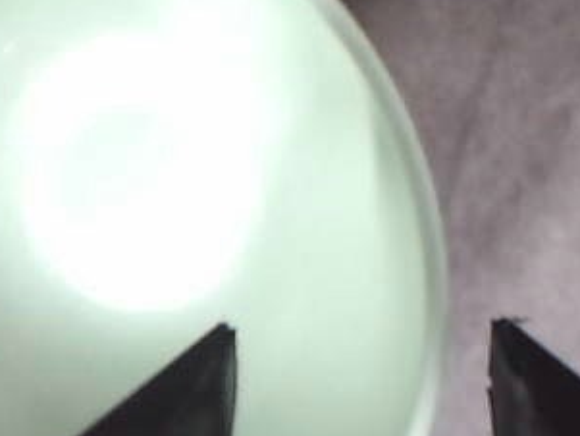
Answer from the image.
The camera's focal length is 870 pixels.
Is distance camera to the point at (488, 182) smaller than 2.9 inches? (Y/N)
Answer:
N.
Depth to the point at (442, 97), please.
Answer:
7 inches.
If I drew a straight line from the point at (552, 20) to the point at (259, 433), how long would it be?
Answer:
4 inches.
Of the two, the point at (20, 182) and the point at (552, 20), which is closest to the camera?
Answer:
The point at (552, 20).
